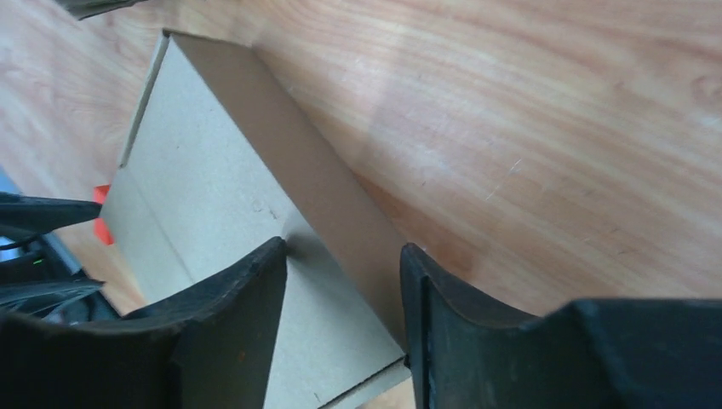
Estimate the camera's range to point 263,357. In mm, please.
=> I'd estimate 119 mm.
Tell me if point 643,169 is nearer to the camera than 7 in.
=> yes
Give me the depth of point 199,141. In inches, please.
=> 6.8 in.
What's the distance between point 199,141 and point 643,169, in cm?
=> My estimate is 17.9 cm.
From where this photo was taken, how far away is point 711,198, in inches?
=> Approximately 4.5 in.
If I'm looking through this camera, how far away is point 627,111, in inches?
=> The depth is 4.8 in.
